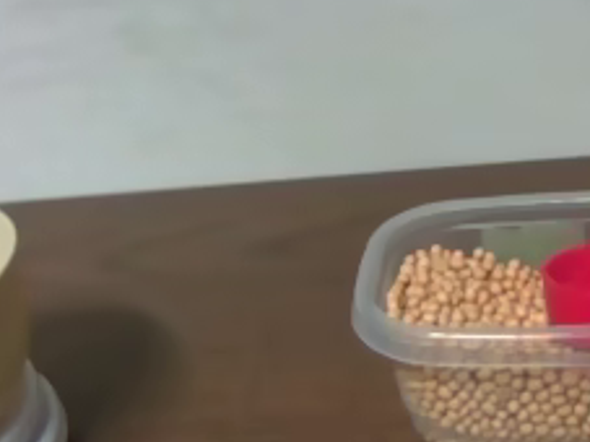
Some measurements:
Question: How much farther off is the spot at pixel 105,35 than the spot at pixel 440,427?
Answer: 27.7 centimetres more distance.

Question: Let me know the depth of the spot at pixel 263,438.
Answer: Depth: 38.0 centimetres.

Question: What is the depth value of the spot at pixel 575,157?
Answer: About 59.4 centimetres.

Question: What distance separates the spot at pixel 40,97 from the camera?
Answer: About 64.0 centimetres.

